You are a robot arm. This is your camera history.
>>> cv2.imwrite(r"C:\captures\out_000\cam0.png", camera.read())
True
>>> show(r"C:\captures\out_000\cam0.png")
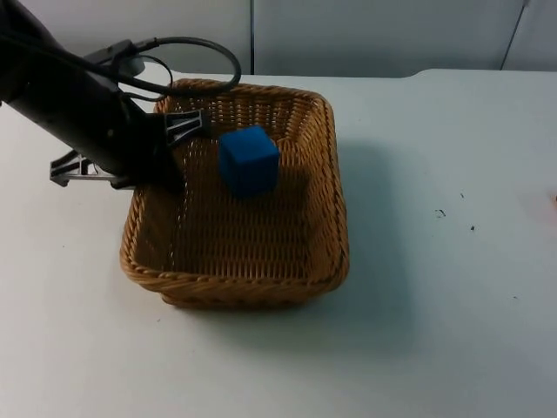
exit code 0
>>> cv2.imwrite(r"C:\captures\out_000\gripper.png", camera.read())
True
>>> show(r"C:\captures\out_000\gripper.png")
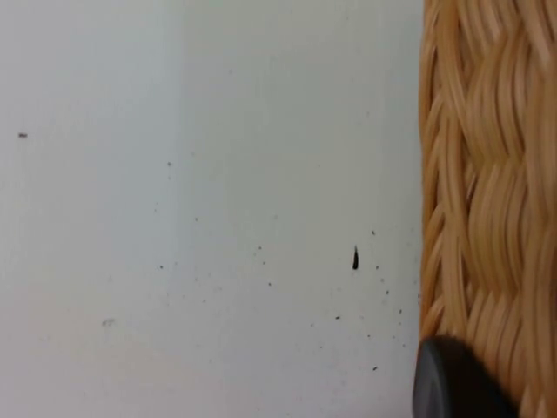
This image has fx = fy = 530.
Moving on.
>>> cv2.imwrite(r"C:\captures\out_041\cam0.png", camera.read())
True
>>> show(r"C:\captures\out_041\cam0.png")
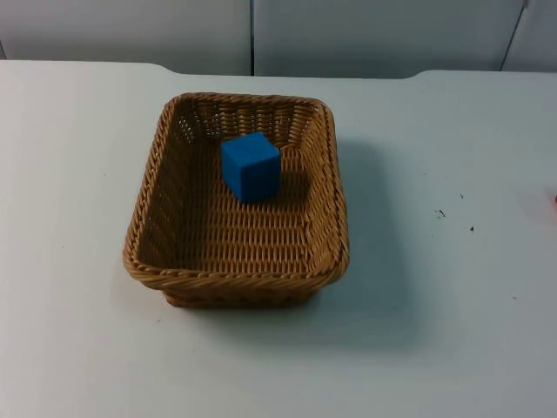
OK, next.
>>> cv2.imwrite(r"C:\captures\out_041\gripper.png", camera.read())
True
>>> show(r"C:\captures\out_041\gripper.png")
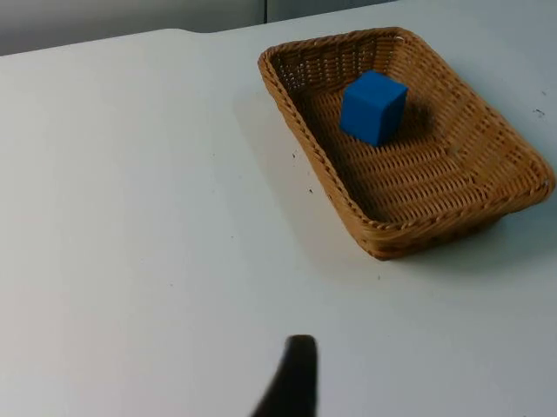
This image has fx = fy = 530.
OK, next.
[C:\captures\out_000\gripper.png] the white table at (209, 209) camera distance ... 13.1 cm.
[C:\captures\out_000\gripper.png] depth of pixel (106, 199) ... 12.4 cm.
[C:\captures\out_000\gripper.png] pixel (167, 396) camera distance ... 12.6 cm.
